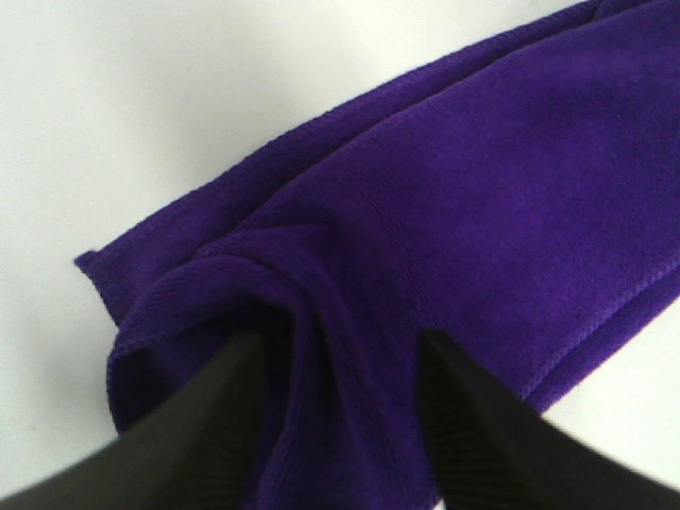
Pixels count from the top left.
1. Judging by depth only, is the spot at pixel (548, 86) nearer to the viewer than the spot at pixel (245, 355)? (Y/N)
N.
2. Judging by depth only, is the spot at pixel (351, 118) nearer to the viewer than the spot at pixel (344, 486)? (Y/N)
N.
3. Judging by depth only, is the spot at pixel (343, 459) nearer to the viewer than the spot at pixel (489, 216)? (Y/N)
Y.
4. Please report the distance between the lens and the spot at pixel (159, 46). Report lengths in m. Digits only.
0.183
